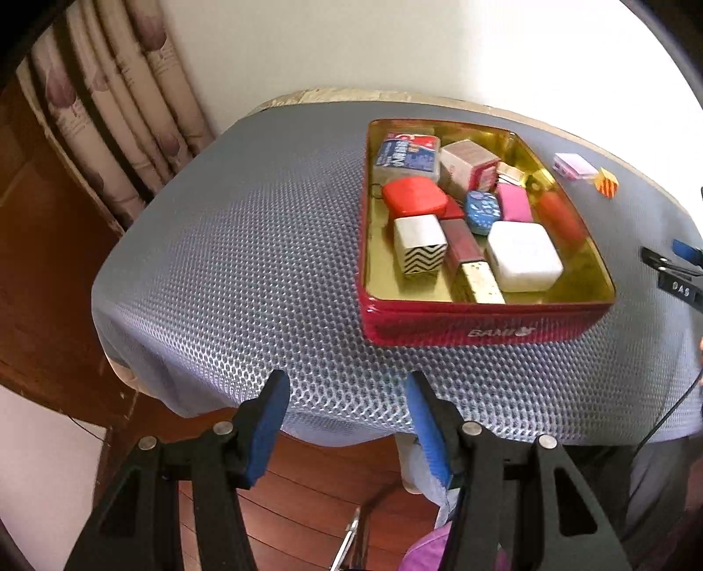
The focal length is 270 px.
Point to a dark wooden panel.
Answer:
(39, 263)

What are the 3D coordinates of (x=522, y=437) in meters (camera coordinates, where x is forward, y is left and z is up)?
(0.125, -0.109, -0.083)

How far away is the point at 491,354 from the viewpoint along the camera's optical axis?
0.505 feet

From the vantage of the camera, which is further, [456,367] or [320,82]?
[320,82]

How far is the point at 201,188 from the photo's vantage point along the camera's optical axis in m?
0.301

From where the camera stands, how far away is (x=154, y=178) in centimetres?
51.8

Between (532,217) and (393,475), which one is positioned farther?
(393,475)

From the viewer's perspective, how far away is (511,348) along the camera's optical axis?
153mm

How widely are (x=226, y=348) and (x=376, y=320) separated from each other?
110 millimetres

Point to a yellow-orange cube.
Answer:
(606, 182)

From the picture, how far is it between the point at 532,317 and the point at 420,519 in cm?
62.6

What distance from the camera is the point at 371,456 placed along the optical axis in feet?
1.885

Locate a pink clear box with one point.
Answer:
(574,164)

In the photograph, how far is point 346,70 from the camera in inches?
16.30

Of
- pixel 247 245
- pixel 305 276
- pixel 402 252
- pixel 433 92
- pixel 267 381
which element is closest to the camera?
pixel 267 381

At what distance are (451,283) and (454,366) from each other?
6.1 centimetres

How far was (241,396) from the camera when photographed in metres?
0.182

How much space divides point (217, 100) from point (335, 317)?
743mm

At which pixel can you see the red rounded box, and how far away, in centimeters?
(413,197), 18.6 centimeters

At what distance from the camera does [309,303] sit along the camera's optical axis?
0.615ft

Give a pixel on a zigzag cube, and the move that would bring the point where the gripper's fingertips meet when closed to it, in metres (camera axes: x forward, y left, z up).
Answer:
(419, 245), offset (0.034, -0.047, 0.071)

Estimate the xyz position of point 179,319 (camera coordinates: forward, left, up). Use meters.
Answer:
(0.195, 0.140, -0.015)
